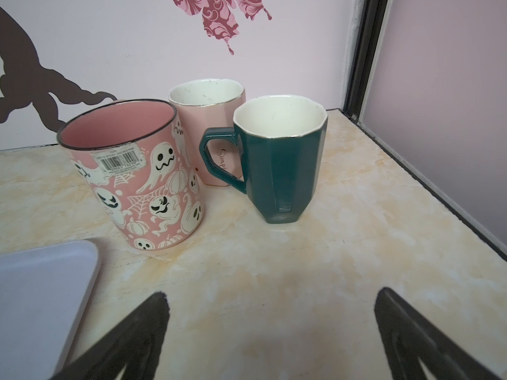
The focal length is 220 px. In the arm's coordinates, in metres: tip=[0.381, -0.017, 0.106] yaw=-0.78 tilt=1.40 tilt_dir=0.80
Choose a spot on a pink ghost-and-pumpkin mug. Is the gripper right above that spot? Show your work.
Pink ghost-and-pumpkin mug: pixel (139, 188)
Going straight down, the gripper lands at: (277, 374)
Gap right in the picture ≈ -0.111 m
Gap up in the picture ≈ 0.091 m
Picture right, in the arm's axes = (cos(yaw), sin(yaw)) = (cos(-0.78), sin(-0.78)) = (0.711, -0.703)
Picture up, in the arm's axes = (-sin(yaw), cos(yaw)) = (0.703, 0.711)
Move = gap right * picture right + gap up * picture up = -0.111 * (0.711, -0.703) + 0.091 * (0.703, 0.711) = (-0.015, 0.143) m
Goal = tip + move = (0.381, -0.017) + (-0.015, 0.143) = (0.366, 0.126) m
Distance to move = sqrt((-0.015)^2 + 0.143^2) = 0.144 m
Lined up (within 0.02 m)? 0.144 >= 0.02, so no
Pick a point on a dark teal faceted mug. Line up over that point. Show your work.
Dark teal faceted mug: pixel (282, 175)
Going straight down, the gripper lands at: (277, 374)
Gap right in the picture ≈ 0.006 m
Gap up in the picture ≈ 0.116 m
Picture right, in the arm's axes = (cos(yaw), sin(yaw)) = (cos(-0.78), sin(-0.78)) = (0.711, -0.703)
Picture up, in the arm's axes = (-sin(yaw), cos(yaw)) = (0.703, 0.711)
Move = gap right * picture right + gap up * picture up = 0.006 * (0.711, -0.703) + 0.116 * (0.703, 0.711) = (0.086, 0.078) m
Goal = tip + move = (0.381, -0.017) + (0.086, 0.078) = (0.467, 0.061) m
Distance to move = sqrt(0.086^2 + 0.078^2) = 0.116 m
Lined up before the move (within 0.02 m)? 0.116 >= 0.02, so no
